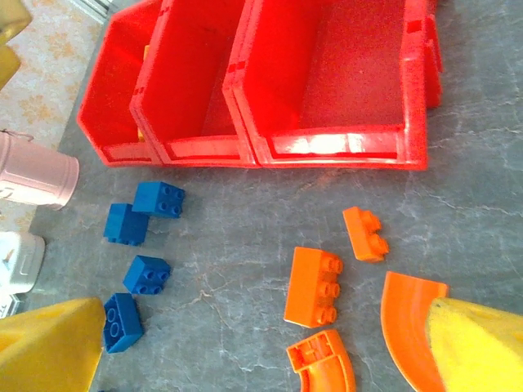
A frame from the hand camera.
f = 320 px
1. Does shifting the gripper rightward move it toward the orange block located at (316, 269)? Write 1 for yes and 0 for no.
1
2. If the small orange curve located at (319, 358) marks the destination, how far should the orange block located at (316, 269) travel left/right, up/down and forward/back as the camera sees it? Give it in centimeters.
right 0.2 cm, down 5.7 cm and back 0.1 cm
